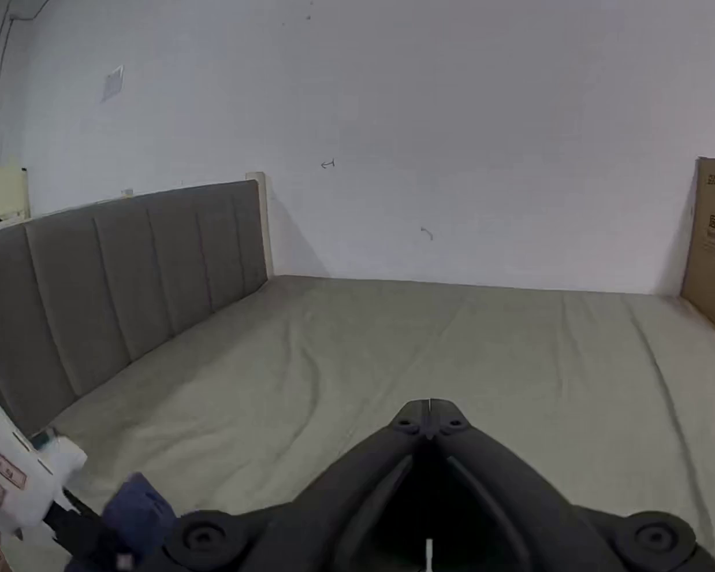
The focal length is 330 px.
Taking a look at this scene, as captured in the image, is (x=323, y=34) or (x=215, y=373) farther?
(x=323, y=34)

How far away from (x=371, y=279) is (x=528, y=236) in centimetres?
53.9

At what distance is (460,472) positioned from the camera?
72 millimetres

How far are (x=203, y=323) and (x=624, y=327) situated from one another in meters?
1.102

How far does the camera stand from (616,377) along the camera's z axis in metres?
0.464

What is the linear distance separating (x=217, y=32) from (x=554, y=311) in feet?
5.193

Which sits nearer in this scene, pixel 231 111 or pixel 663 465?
pixel 663 465

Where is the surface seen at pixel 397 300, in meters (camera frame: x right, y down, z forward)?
(0.111, 0.040, 0.924)

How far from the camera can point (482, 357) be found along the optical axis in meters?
0.605

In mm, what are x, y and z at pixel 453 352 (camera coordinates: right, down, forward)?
(189, 137, 634)

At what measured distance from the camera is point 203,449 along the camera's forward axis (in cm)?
42.4

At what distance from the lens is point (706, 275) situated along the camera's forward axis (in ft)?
1.972

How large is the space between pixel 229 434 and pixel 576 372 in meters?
0.607

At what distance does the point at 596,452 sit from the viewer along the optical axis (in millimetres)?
329

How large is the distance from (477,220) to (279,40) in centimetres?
94.9

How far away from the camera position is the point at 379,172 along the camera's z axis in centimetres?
99.2

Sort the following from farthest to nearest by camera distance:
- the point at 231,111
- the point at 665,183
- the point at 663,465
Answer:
the point at 231,111 → the point at 665,183 → the point at 663,465

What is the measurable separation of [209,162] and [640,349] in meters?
1.522

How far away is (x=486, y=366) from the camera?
0.575m

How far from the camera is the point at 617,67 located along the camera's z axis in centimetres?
61.2

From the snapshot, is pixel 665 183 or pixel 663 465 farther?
pixel 665 183

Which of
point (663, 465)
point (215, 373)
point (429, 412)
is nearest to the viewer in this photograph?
point (429, 412)

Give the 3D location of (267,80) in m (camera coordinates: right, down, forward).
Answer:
(-0.358, -0.714, 1.009)
